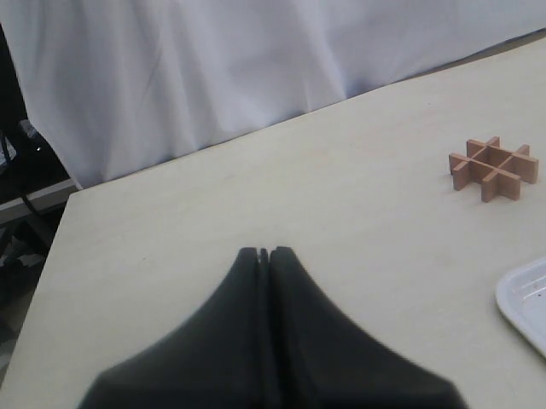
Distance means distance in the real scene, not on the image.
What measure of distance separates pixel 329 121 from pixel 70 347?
18.79 inches

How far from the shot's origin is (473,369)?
294 millimetres

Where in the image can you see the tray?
(524, 301)

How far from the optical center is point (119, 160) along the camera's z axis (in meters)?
0.674

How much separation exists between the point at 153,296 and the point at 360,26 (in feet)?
1.695

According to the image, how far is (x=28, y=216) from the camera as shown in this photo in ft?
2.534

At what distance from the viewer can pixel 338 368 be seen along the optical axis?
6.1 centimetres

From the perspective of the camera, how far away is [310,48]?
66.1 cm

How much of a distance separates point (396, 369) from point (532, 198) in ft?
1.465

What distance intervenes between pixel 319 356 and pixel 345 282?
0.335m

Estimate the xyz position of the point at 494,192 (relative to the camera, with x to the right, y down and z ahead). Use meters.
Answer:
(0.233, 0.008, 0.443)

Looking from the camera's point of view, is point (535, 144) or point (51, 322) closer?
point (51, 322)

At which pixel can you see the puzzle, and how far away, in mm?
[495, 168], 440 mm

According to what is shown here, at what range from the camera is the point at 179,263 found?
1.524 feet

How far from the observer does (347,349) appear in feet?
0.223

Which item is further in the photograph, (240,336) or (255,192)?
(255,192)

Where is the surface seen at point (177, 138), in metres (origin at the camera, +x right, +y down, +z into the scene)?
(-0.152, -0.076, 0.677)

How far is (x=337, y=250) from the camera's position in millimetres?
427
